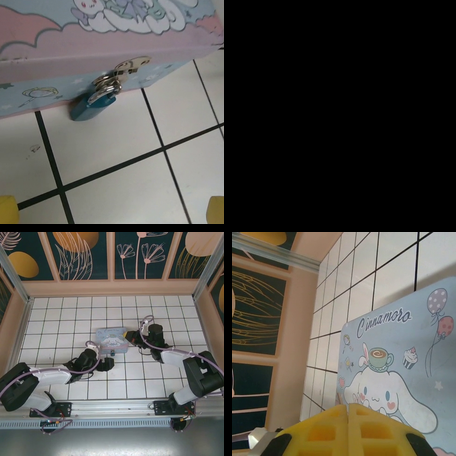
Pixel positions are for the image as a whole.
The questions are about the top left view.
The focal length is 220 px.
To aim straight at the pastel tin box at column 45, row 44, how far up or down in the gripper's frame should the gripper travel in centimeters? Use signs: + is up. 6.5
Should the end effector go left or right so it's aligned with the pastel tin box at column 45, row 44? left
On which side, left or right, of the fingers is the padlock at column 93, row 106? left
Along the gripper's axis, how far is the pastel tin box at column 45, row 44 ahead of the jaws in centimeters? 0.9
